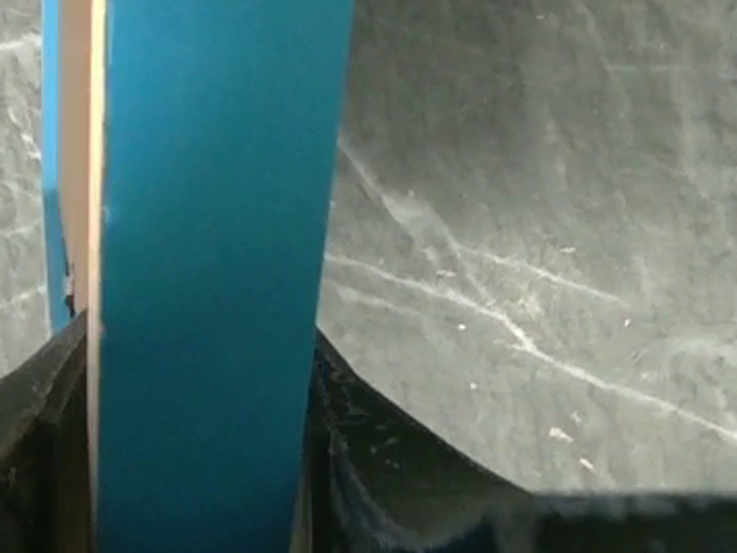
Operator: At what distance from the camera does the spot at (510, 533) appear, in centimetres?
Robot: 4.0 cm.
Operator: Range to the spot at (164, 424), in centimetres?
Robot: 7.6 cm.
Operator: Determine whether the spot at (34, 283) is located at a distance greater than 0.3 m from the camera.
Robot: Yes.
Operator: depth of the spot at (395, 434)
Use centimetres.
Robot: 9.4 cm.
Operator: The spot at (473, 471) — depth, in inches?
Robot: 3.4 in.
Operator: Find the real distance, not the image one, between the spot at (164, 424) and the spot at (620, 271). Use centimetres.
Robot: 24.4 cm.
